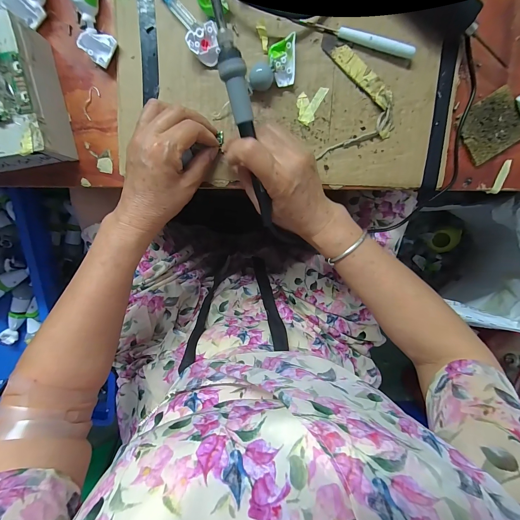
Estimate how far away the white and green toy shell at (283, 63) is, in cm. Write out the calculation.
Opposite edges: (289, 33), (289, 86)
True size parallel to the image plane ≈ 5.5 cm
Apparent size = 86 - 33 = 53 px
Focal length ≈ 270 px
Depth = focal length * true size / apparent size = 270 * 5.5 / 53 = 28.0 cm
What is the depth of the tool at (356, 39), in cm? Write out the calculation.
Opposite edges: (299, 20), (415, 54)
True size parallel to the image plane ≈ 12.3 cm
Apparent size = sqrt((415 - 299)^2 + (54 - 20)^2) = 121 px
Depth = focal length * true size / apparent size = 270 * 12.3 / 121 = 27.4 cm
